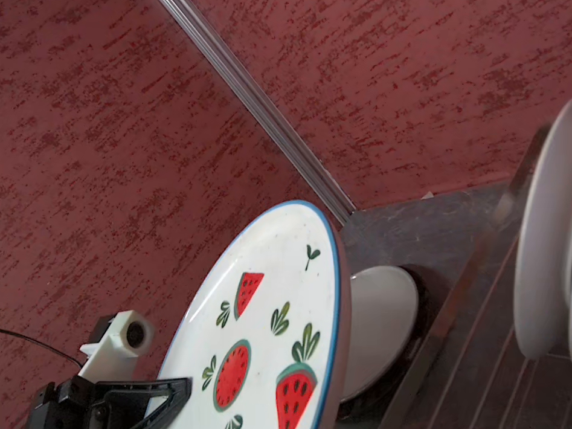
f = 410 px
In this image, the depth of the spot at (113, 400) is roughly 0.292 m.
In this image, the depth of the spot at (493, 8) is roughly 0.452 m.
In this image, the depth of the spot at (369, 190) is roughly 0.839 m.
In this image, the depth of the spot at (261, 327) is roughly 0.235 m.
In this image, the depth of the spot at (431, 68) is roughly 0.554 m.
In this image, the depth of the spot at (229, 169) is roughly 0.810 m.
